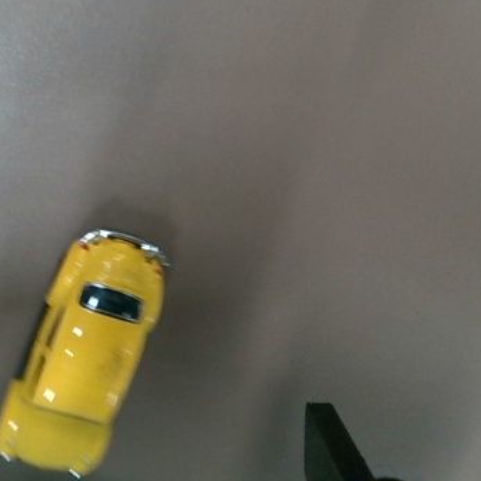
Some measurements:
Q: gripper has to go left to reach the car at (81, 358)?
A: Yes
Q: What forward distance along the gripper's pointing direction separates the fingertips from the car at (81, 358) (mm)?
A: 48 mm
